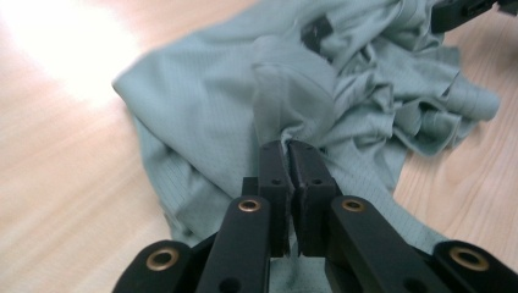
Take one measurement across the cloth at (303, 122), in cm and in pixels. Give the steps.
Real span: about 22.0 cm
Endpoints: (135, 118), (472, 127)
Apparent span = sqrt((472 - 135)^2 + (127 - 118)^2) = 337 px
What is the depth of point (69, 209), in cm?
13.5
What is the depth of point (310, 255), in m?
0.079
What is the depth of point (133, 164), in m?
0.154
